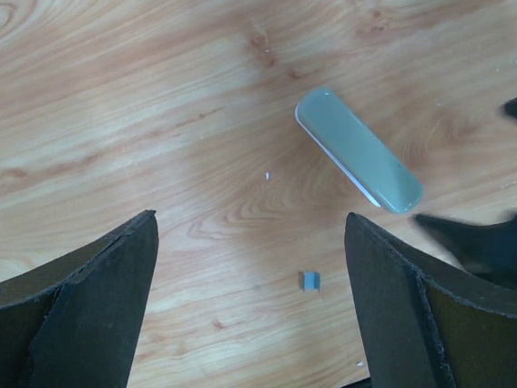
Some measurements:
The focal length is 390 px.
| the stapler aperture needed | 33 mm |
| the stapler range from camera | 262 mm |
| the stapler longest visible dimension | 103 mm |
